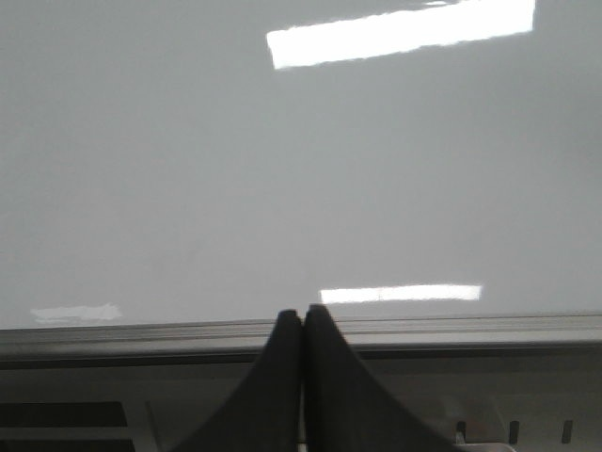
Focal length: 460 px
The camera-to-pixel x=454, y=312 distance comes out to 0.29 m.
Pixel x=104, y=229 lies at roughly 0.33 m from the camera.
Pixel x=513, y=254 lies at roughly 0.29 m from the camera.
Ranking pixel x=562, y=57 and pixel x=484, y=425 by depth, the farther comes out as pixel x=484, y=425.
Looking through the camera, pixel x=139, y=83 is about 0.35 m away.
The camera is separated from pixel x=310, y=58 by 0.33 m.
